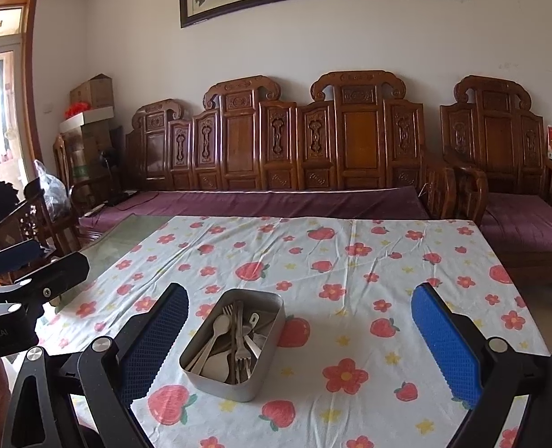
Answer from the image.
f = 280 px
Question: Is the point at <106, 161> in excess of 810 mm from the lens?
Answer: Yes.

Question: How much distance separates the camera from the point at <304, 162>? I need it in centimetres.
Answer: Maybe 149.1 cm.

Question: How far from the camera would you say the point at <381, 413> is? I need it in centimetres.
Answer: Roughly 29.7 cm.

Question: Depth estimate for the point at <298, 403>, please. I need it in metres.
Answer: I'd say 0.339 m.

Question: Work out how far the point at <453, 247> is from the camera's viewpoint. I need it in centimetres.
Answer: I'd say 62.1 cm.

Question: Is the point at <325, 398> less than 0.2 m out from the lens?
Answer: No.

